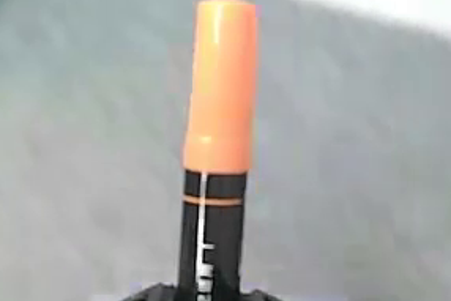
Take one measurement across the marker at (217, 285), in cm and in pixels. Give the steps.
Actual span: about 1.1 cm
Endpoints: (179, 283), (239, 287)
Apparent span = sqrt((239 - 179)^2 + (287 - 283)^2) = 60 px
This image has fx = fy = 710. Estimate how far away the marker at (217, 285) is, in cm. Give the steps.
Depth = focal length * actual span / apparent span = 710 * 1.1 / 60 = 13.0 cm
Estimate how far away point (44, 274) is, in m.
0.454
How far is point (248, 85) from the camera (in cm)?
13.0
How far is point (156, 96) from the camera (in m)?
0.530
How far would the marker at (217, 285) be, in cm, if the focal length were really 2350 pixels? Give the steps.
Depth = focal length * actual span / apparent span = 2350 * 1.1 / 60 = 43.1 cm
